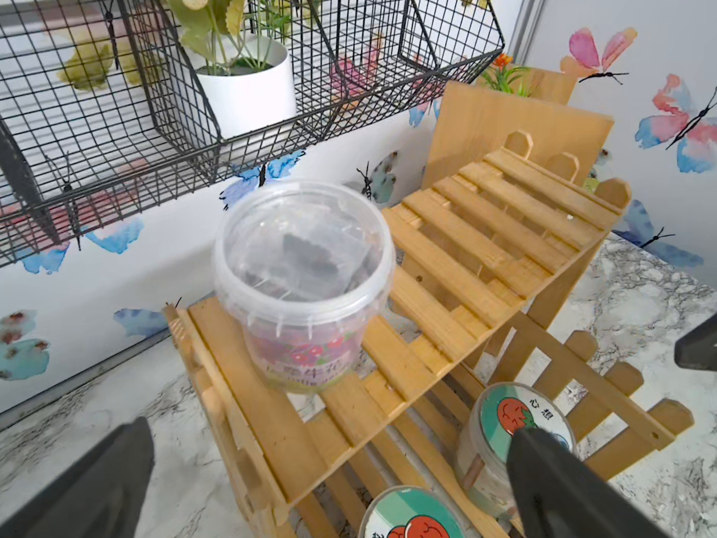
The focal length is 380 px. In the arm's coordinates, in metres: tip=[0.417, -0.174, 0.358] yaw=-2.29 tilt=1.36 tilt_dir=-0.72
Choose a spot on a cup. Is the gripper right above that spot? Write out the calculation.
Cup: at (303, 286)
Spot straight below the gripper: (325, 532)
Error right in the image ≈ -0.008 m
Error up in the image ≈ 0.046 m
Image right, in the arm's axes = (cos(yaw), sin(yaw)) = (cos(-2.29), sin(-2.29)) = (-0.659, -0.752)
Image up, in the arm's axes = (-sin(yaw), cos(yaw)) = (0.752, -0.659)
Move = error right · image right + error up · image up = -0.008 · (-0.659, -0.752) + 0.046 · (0.752, -0.659) = (0.040, -0.024) m
Goal = tip + move = (0.417, -0.174) + (0.040, -0.024) = (0.457, -0.198) m
Length of the move = √(0.040² + (-0.024)²) = 0.047 m
Lined up (within 0.02 m)? 0.047 ≥ 0.02, so no
